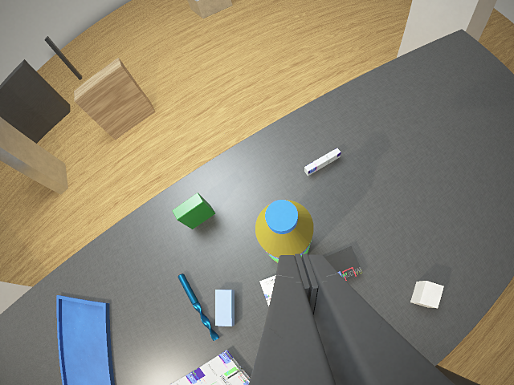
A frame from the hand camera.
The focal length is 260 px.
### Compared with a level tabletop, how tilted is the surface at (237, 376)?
1°

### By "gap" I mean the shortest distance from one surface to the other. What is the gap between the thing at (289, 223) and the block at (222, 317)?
7.5 cm

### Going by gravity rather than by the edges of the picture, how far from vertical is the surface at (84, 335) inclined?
90°

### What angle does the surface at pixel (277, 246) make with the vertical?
31°

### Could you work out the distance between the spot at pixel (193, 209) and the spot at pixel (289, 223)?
18.3 cm

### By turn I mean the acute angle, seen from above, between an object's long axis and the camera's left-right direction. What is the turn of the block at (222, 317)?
89°

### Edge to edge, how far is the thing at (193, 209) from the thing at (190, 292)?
7.5 cm

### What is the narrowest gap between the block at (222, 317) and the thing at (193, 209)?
10.8 cm

